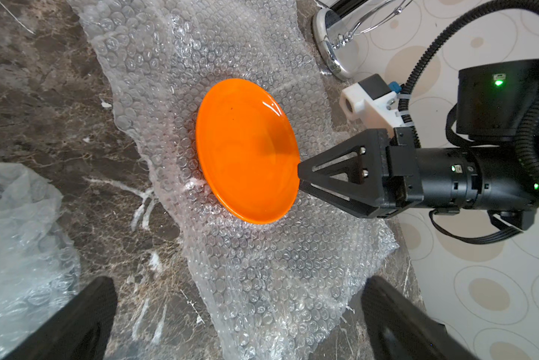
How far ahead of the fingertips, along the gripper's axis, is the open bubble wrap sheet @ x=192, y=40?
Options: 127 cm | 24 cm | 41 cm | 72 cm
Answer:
24 cm
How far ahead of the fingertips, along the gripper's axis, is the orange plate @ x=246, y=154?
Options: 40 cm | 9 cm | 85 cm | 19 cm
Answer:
19 cm
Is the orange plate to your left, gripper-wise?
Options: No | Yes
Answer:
No
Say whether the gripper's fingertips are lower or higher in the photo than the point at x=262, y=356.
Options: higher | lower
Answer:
higher
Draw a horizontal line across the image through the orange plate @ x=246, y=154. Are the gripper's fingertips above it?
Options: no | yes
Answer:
no
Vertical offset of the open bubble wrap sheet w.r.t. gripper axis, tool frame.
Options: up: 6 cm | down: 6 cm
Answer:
up: 6 cm
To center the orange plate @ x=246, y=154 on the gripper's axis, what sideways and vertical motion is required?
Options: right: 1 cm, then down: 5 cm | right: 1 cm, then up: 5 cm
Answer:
right: 1 cm, then down: 5 cm
